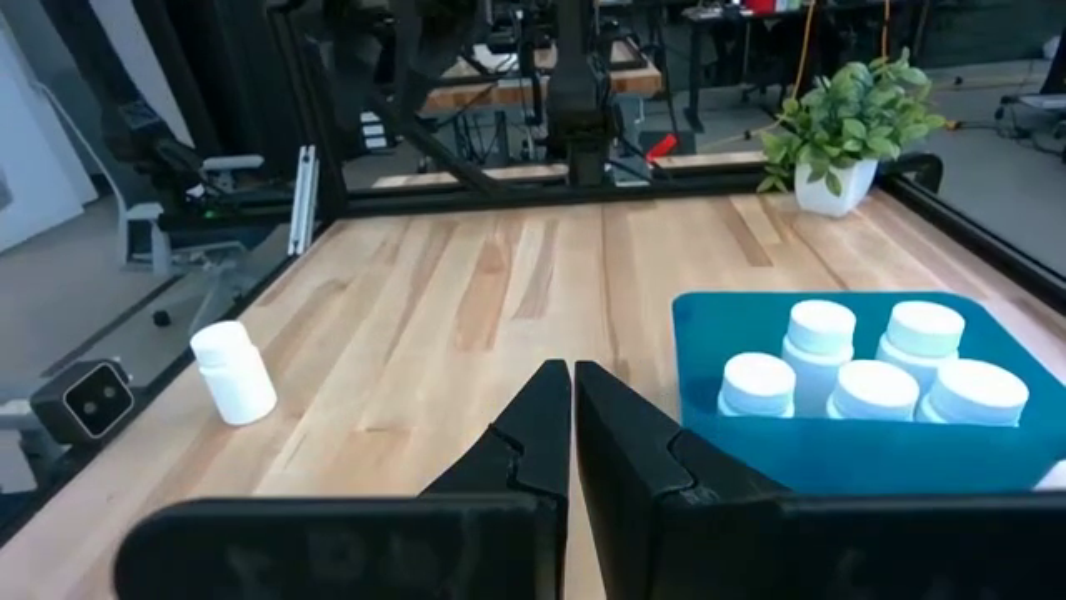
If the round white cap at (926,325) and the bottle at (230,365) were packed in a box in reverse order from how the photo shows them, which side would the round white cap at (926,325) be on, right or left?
left
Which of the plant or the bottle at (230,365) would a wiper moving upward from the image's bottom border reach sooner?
the bottle
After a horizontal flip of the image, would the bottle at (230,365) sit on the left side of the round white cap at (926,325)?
no
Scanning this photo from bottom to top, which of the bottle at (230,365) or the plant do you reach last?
the plant
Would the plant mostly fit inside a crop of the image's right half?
yes
